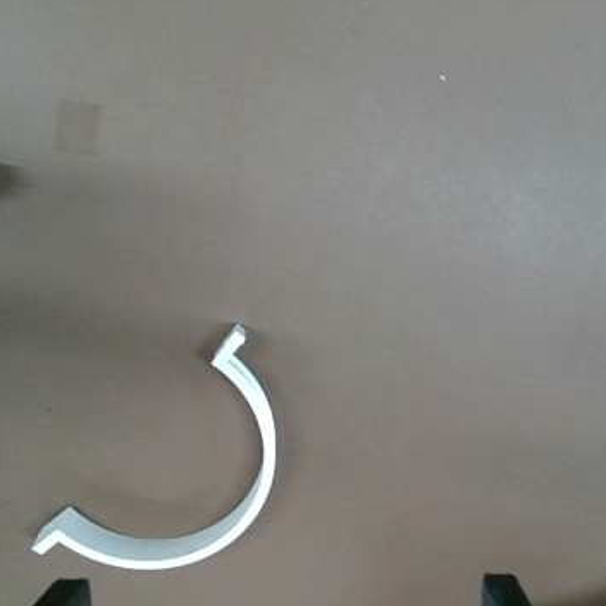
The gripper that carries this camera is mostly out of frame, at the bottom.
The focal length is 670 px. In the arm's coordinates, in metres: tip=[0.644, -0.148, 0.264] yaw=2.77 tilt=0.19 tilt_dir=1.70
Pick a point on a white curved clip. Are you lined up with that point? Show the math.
White curved clip: pixel (111, 548)
Going straight down, the gripper lands at: (275, 330)
Gap right in the image ≈ -0.115 m
Gap up in the image ≈ -0.138 m
Image right, in the arm's axes = (cos(yaw), sin(yaw)) = (cos(2.77), sin(2.77)) = (-0.932, 0.363)
Image up, in the arm's axes = (-sin(yaw), cos(yaw)) = (-0.363, -0.932)
Move = gap right × image right + gap up × image up = -0.115 × (-0.932, 0.363) + (-0.138) × (-0.363, -0.932) = (0.157, 0.087) m
Target = tip + move = (0.644, -0.148) + (0.157, 0.087) = (0.801, -0.061) m
Length of the move = √(0.157² + 0.087²) = 0.179 m
Lined up (within 0.02 m)? 0.179 ≥ 0.02, so no
